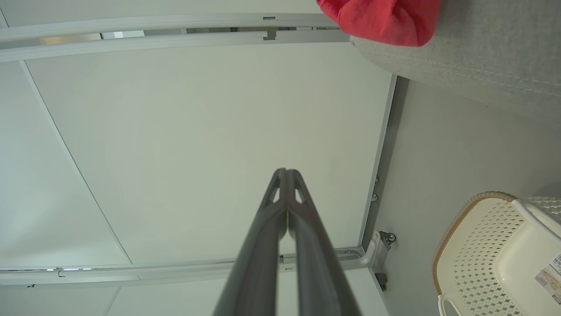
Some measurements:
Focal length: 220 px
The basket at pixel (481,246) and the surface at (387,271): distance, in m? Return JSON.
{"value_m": 0.622}

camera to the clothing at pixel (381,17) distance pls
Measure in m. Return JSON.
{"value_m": 0.149}

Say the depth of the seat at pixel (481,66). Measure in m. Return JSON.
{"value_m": 0.163}

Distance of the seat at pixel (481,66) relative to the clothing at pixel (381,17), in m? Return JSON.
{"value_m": 0.093}

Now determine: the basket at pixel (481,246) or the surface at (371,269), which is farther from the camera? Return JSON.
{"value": "surface at (371,269)"}

